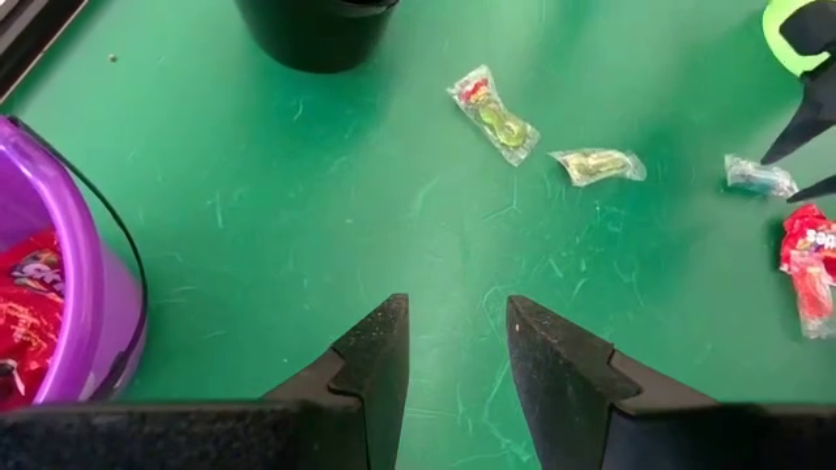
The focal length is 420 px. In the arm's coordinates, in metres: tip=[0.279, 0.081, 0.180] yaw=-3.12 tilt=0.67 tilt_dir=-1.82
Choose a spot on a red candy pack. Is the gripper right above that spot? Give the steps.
Red candy pack: at (30, 260)
Going straight down, the gripper lands at: (381, 346)
Error right in the image ≈ -0.192 m
Error up in the image ≈ 0.041 m
Image right, in the arm's axes = (cos(yaw), sin(yaw)) = (cos(-3.12), sin(-3.12)) = (-1.000, -0.022)
Image up, in the arm's axes = (-sin(yaw), cos(yaw)) = (0.022, -1.000)
Move = error right × image right + error up × image up = -0.192 × (-1.000, -0.022) + 0.041 × (0.022, -1.000) = (0.193, -0.037) m
New position = tip + move = (0.279, 0.081) + (0.193, -0.037) = (0.472, 0.044) m
Length of the move = √(0.193² + (-0.037)²) = 0.197 m
Lined up (within 0.02 m)? 0.197 ≥ 0.02, so no
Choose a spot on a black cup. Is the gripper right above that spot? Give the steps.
Black cup: at (318, 34)
Going straight down, the gripper lands at: (381, 346)
Error right in the image ≈ -0.052 m
Error up in the image ≈ 0.191 m
Image right, in the arm's axes = (cos(yaw), sin(yaw)) = (cos(-3.12), sin(-3.12)) = (-1.000, -0.022)
Image up, in the arm's axes = (-sin(yaw), cos(yaw)) = (0.022, -1.000)
Move = error right × image right + error up × image up = -0.052 × (-1.000, -0.022) + 0.191 × (0.022, -1.000) = (0.056, -0.190) m
New position = tip + move = (0.279, 0.081) + (0.056, -0.190) = (0.335, -0.109) m
Length of the move = √(0.056² + (-0.190)²) = 0.198 m
Lined up (within 0.02 m)? 0.198 ≥ 0.02, so no
